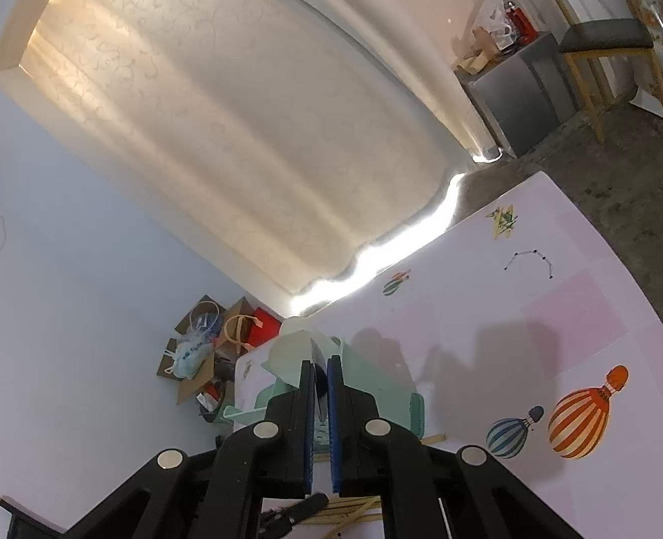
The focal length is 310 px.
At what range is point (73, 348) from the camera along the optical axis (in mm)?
1103

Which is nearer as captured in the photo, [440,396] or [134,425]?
[440,396]

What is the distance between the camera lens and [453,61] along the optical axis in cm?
105.2

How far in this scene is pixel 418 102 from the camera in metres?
1.147

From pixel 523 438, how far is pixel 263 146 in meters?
1.320

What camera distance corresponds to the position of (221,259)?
1.441m

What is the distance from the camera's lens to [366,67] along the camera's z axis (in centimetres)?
106.7

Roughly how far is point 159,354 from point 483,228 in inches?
65.35

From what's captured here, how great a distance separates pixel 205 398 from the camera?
126.9 centimetres

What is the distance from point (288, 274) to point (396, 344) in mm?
1272

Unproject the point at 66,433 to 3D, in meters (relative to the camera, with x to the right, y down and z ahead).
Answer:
(-1.164, 0.697, 0.854)

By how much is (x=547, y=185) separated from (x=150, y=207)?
1.448m

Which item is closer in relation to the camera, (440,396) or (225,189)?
(440,396)

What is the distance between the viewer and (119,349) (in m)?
1.315

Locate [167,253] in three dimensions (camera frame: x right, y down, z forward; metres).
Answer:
(-0.770, -0.085, 1.334)

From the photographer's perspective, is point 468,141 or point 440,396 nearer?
point 440,396

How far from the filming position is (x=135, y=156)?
4.009ft
